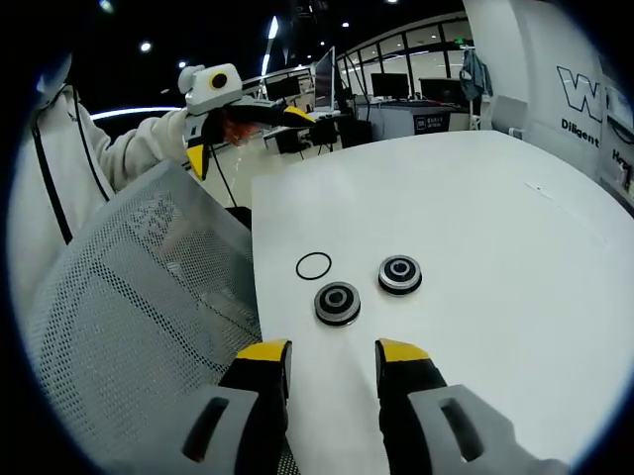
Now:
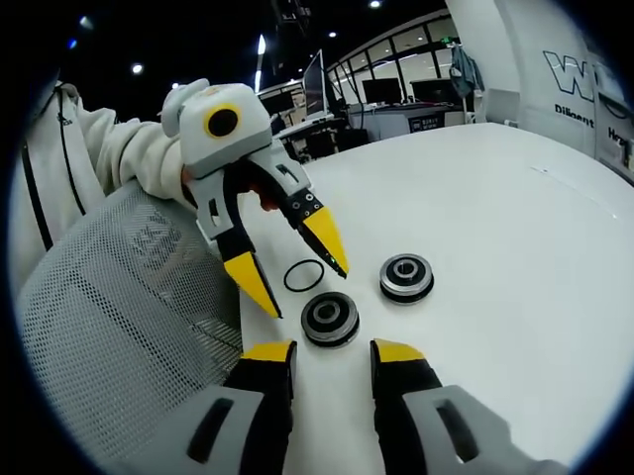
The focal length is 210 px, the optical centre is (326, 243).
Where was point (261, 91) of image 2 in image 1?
[267, 74]
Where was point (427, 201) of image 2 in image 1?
[423, 208]
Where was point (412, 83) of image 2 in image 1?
[421, 80]
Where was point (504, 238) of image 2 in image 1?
[487, 249]
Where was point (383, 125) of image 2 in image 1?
[388, 119]
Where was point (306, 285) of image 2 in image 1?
[316, 274]
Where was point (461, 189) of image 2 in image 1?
[455, 199]
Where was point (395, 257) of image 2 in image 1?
[392, 257]
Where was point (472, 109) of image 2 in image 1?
[478, 113]
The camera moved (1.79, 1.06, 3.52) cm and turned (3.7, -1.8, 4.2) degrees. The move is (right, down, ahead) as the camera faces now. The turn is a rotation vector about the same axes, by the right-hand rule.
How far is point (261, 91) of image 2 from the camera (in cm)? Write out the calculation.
Match in image 1: (267, 74)
Lens distortion: too large to triangulate
Estimated depth ≈ 416.3 cm
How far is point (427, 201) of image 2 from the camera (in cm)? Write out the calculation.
Match in image 1: (423, 208)
Lens distortion: too large to triangulate
Estimated depth ≈ 25.9 cm
